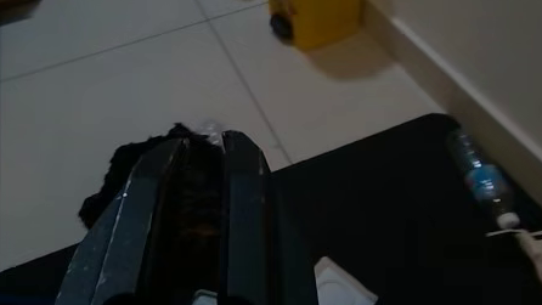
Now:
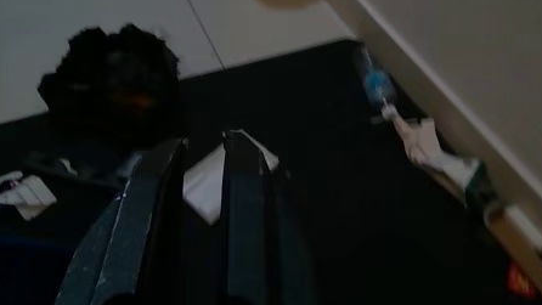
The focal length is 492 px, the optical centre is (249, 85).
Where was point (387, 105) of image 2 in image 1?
[504, 212]
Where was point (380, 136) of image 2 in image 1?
[500, 254]
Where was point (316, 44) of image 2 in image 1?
[397, 124]
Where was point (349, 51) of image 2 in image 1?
[441, 135]
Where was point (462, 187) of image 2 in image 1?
out of view
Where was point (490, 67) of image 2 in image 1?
out of view
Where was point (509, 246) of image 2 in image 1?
out of view
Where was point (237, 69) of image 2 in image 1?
[307, 167]
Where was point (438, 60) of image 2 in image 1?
out of view
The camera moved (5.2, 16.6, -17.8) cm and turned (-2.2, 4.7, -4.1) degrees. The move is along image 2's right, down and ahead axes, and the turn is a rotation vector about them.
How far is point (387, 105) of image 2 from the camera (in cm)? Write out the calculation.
In image 1: (504, 212)
Lens distortion: small
Corrected for the turn = (504, 212) rotated by (2.2, -4.7, 4.1) degrees = (444, 203)
Parallax in y = 203 - 105 = 98 px
Pixels from centre = 203 - 85 = 118 px
Depth = (focal length * move down - pixels from centre * move ahead) / parallax = (492 * 16.6 - 118 * (-17.8)) / 98 = (8167.2 - (-2100.4)) / 98 = 10267.6 / 98 = 104.8 cm
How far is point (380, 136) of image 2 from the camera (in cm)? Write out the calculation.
In image 1: (500, 254)
Lens distortion: small
Corrected for the turn = (500, 254) rotated by (2.2, -4.7, 4.1) degrees = (437, 243)
Parallax in y = 243 - 136 = 107 px
Pixels from centre = 243 - 85 = 158 px
Depth = (focal length * move down - pixels from centre * move ahead) / parallax = (492 * 16.6 - 158 * (-17.8)) / 107 = (8167.2 - (-2812.4)) / 107 = 10979.6 / 107 = 102.6 cm
